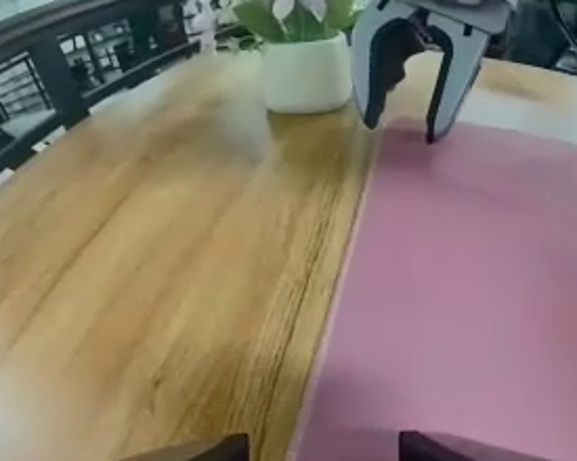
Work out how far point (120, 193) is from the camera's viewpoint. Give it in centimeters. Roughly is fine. 29 cm
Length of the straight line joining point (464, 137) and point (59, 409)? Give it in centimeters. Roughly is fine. 38 cm
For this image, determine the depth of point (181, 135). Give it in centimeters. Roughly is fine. 37 cm
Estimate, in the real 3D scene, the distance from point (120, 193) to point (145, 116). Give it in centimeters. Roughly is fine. 23 cm
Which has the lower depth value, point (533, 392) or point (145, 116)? Point (533, 392)
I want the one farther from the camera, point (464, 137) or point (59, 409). Point (464, 137)
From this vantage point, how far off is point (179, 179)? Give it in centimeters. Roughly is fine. 29 cm
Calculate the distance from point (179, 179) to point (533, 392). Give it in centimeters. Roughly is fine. 30 cm
